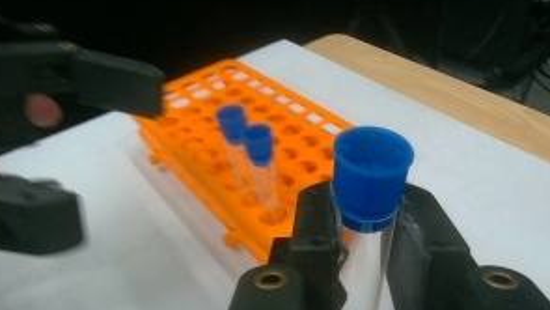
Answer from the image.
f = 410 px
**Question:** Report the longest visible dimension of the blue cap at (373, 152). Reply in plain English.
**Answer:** Looks like 18 millimeters.

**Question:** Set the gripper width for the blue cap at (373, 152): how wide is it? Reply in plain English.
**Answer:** roughly 12 millimeters

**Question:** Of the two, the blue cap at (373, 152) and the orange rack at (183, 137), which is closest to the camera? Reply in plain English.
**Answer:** The blue cap is closer.

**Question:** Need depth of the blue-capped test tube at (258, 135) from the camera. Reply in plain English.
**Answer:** Roughly 213 millimeters.

